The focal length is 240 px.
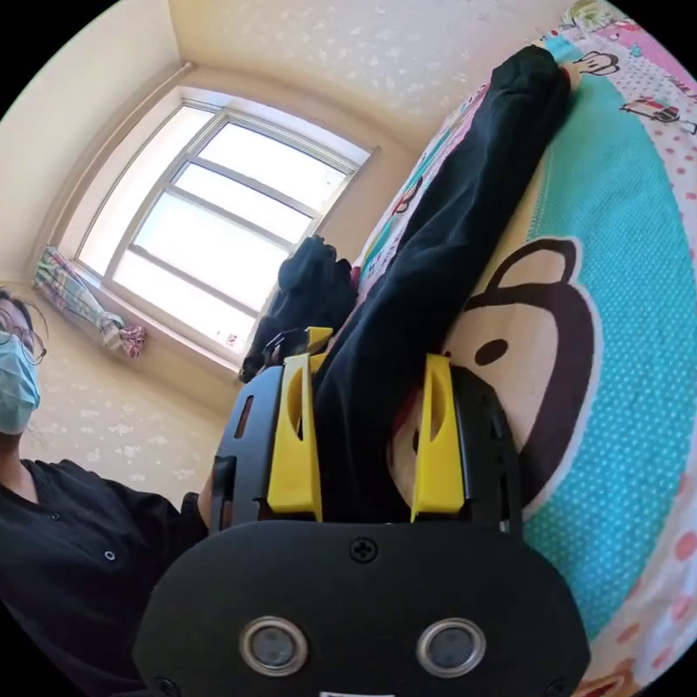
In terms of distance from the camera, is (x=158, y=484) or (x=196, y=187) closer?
(x=158, y=484)

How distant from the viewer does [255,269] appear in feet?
5.46

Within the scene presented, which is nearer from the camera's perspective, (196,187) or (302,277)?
(302,277)

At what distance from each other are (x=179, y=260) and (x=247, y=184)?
77.6 centimetres

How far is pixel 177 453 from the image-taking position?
94.5cm

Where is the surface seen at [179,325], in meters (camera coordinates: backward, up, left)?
(-1.551, 0.179, 1.240)

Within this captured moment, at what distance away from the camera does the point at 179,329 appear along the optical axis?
155.2cm

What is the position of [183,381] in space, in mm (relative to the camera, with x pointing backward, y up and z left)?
(-1436, -209, 1128)

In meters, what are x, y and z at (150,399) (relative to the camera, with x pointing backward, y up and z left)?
(-1.184, -0.291, 1.209)

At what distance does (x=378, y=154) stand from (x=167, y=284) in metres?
1.87

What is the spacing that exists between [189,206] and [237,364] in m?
1.32

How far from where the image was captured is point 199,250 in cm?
156.8

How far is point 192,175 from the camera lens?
4.892 ft

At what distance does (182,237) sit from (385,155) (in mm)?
1675

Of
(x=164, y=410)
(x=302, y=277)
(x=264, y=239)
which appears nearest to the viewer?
(x=302, y=277)

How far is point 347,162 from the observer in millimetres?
1679

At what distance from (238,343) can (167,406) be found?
0.65m

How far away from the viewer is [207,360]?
1465mm

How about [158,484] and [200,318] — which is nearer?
[158,484]

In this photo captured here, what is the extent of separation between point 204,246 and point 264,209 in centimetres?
52.4

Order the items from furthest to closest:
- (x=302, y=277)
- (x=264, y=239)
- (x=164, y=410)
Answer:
1. (x=264, y=239)
2. (x=164, y=410)
3. (x=302, y=277)

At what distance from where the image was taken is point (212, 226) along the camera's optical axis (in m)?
1.57

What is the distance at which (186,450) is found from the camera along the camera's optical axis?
3.309 feet
